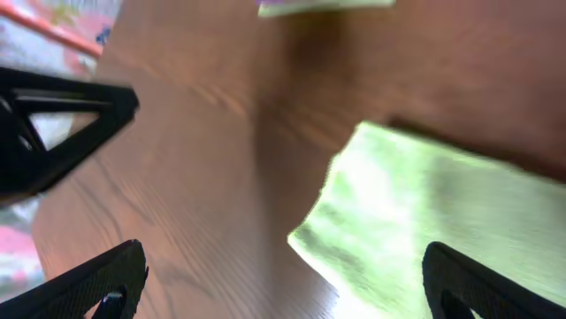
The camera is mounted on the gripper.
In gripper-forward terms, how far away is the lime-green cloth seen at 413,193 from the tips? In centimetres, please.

around 9.7 cm

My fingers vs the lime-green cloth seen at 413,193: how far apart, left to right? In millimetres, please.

right 91 mm

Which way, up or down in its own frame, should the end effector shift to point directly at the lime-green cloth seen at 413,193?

down

